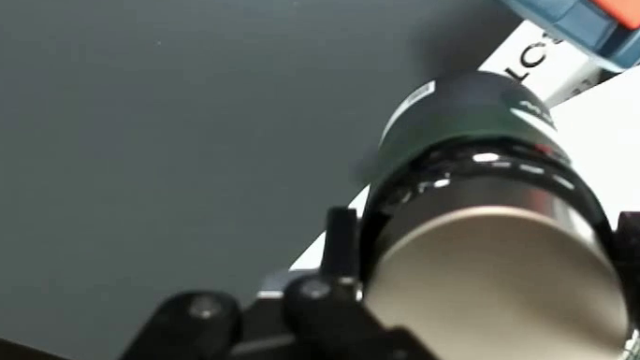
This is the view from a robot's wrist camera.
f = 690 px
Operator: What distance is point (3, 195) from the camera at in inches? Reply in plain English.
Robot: From where the picture was taken, point (3, 195) is about 22.4 inches away.
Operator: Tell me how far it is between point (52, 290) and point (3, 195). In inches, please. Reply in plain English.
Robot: Going straight from point (52, 290) to point (3, 195) covers 4.4 inches.
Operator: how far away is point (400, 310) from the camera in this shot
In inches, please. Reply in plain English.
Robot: The camera is separated from point (400, 310) by 5.4 inches.
